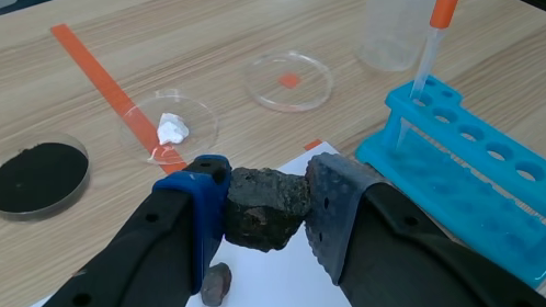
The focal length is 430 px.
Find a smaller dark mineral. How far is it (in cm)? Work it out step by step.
Location: (217, 280)
Endpoints: (209, 306), (223, 263)
Size in pixels = sqrt((223 - 209)**2 + (306 - 263)**2) = 45 px
Actual size ~ 2.9 cm
Distance = focal length * actual size / size in pixels = 430 * 2.9 / 45 = 27.7 cm
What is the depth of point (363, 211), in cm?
11.5
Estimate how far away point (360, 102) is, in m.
0.431
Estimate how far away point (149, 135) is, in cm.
39.2
